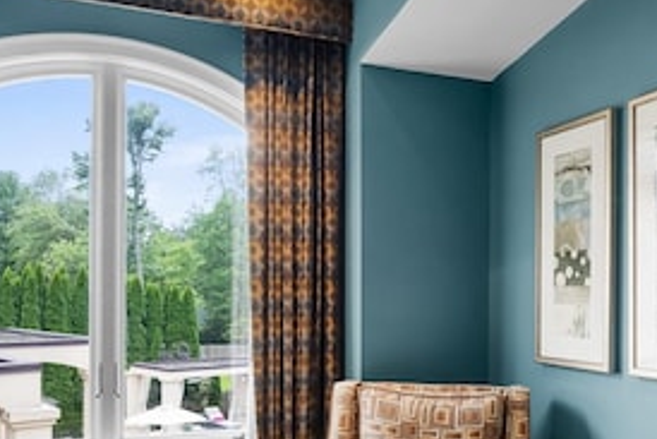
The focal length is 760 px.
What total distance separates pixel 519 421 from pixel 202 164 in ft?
6.27

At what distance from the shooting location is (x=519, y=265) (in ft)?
11.3

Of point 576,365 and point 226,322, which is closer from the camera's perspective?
point 576,365

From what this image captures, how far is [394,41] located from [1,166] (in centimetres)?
180

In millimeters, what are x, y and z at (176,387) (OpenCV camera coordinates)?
(-719, 807, 3622)

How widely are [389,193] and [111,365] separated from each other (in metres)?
1.50

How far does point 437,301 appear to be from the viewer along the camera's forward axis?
11.8 feet

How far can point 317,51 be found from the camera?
3.72 meters

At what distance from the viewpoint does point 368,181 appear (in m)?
3.54

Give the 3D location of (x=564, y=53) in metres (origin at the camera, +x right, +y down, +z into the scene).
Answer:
(0.99, -0.68, 3.21)

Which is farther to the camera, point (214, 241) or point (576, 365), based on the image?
point (214, 241)

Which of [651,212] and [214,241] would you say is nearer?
[651,212]

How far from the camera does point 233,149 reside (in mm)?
3807

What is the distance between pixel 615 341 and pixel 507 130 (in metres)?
1.23

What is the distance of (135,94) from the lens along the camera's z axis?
369cm

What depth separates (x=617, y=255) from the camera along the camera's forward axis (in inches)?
111

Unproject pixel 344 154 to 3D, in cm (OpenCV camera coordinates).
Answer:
(8, -30, 373)

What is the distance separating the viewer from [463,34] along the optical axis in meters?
3.31

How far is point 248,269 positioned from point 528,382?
1.41 metres

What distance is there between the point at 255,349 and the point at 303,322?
0.83 feet

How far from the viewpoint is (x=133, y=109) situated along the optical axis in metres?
3.68
